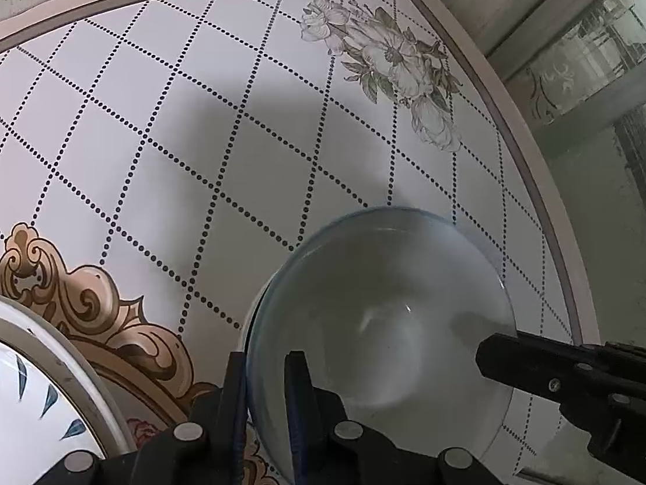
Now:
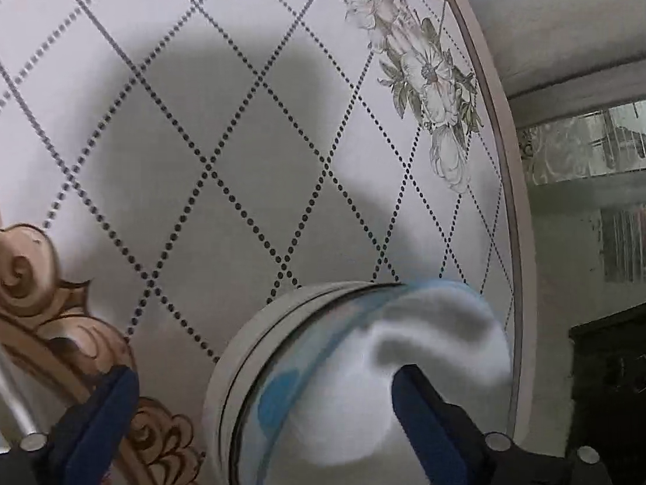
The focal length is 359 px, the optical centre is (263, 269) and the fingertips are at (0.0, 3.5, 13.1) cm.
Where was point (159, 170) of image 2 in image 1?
[178, 202]
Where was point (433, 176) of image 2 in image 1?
[422, 144]
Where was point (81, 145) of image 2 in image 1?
[115, 198]
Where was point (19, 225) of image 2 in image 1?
[81, 266]
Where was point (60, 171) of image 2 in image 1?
[104, 221]
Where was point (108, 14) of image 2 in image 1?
[109, 97]
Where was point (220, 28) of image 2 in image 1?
[199, 82]
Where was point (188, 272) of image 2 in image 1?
[218, 274]
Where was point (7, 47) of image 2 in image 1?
[40, 141]
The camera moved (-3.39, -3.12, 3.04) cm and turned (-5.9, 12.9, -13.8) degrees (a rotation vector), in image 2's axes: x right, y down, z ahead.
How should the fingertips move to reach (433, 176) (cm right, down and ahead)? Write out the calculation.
In image 1: (422, 144)
Lens distortion: noticeable, but triangulation still works here
Corrected for the turn = (422, 144) rotated by (5.9, -12.9, 13.8) degrees = (365, 144)
Parallax in x = 365 - 433 = -68 px
Pixels from centre = 365 - 263 = 102 px
Depth = (focal length * move right - pixels from centre * move ahead) / parallax = (359 * (-3.39) - 102 * 3.04) / (-68) = (-1217.01 - 310.08) / (-68) = -1527.09 / (-68) = 22.5 cm
Right of the camera: about 11.9 cm
Down from the camera: about -6.5 cm
From the fingertips = (right, down, depth) - fingertips = (11.9, -6.5, 22.5) - (0.0, 3.5, 13.1) = (11.9, -10.0, 9.4) cm
Is that point where the fingertips would close? no
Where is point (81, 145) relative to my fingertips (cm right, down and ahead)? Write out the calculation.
In image 1: (115, 198)
Lens distortion: too large to triangulate
Depth by eye: about 14.6 cm
Right of the camera: about -8.5 cm
Down from the camera: about -5.8 cm
From the fingertips = (right, down, depth) - fingertips = (-8.5, -5.8, 14.6) - (0.0, 3.5, 13.1) = (-8.5, -9.3, 1.5) cm
Is that point where the fingertips would close? no
